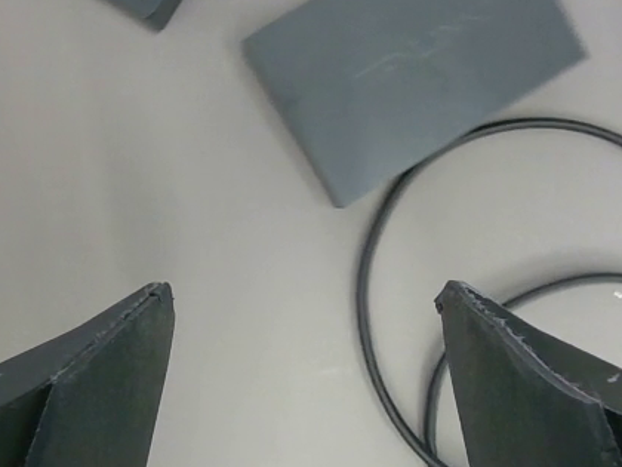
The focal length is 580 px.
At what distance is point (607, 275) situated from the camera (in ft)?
1.13

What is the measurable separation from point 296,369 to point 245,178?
4.38 inches

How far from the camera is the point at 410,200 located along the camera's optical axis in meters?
0.33

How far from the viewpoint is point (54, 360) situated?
92 mm

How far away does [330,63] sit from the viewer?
297 mm

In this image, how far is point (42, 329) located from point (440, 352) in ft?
0.73

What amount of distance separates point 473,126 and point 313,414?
18.3 centimetres

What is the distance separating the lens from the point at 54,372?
0.09 m

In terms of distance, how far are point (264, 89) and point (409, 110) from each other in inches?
3.14

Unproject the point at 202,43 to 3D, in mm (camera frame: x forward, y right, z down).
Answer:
(311, -59, -103)

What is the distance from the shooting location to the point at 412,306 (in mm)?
335

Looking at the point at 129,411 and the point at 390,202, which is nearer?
the point at 129,411

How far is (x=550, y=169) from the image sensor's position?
0.34 meters

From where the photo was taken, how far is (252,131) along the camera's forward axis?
0.32 metres

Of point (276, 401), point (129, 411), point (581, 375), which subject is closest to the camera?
point (581, 375)

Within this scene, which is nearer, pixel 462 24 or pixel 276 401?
pixel 462 24

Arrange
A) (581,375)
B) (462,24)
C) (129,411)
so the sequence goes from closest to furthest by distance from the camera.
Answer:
(581,375)
(129,411)
(462,24)

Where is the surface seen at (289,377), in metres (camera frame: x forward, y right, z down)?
(0.328, -0.012, 0.081)

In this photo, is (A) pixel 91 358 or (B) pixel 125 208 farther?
(B) pixel 125 208

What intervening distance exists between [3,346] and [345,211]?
0.20 m

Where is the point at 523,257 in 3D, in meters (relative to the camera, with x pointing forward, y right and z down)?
(0.342, 0.125, 0.014)

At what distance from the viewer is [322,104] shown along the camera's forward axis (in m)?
0.30

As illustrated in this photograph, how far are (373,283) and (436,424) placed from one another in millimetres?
91
